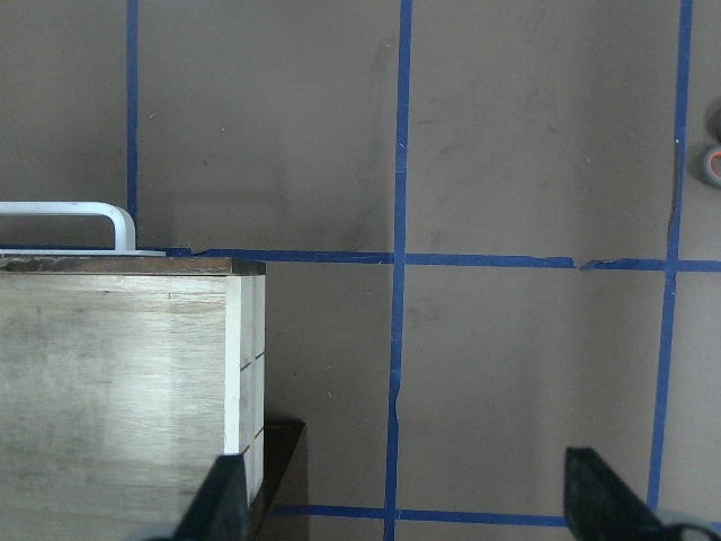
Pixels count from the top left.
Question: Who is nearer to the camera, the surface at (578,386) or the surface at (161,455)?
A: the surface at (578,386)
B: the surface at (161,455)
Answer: B

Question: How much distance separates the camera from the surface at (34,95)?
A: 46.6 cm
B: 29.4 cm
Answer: A

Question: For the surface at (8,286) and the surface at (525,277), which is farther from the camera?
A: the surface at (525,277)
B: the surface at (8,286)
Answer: A

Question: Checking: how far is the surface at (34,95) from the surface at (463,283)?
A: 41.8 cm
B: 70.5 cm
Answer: A

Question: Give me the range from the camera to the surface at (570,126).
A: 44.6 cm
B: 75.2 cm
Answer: A

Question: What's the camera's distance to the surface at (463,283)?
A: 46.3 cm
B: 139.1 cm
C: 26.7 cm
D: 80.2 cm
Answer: A

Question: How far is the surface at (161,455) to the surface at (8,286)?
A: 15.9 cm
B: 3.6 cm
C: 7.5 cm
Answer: A

